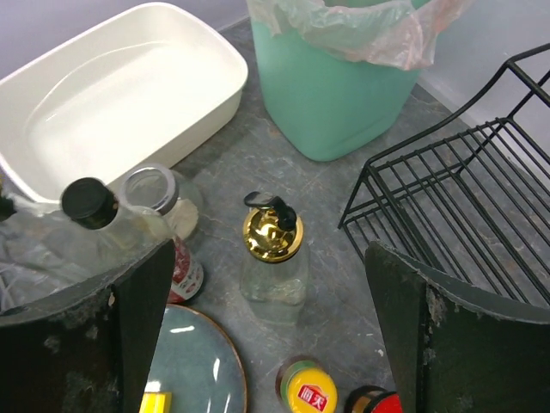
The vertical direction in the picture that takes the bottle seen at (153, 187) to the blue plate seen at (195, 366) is down.
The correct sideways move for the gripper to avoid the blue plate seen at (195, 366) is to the right.
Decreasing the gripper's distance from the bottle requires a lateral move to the left.
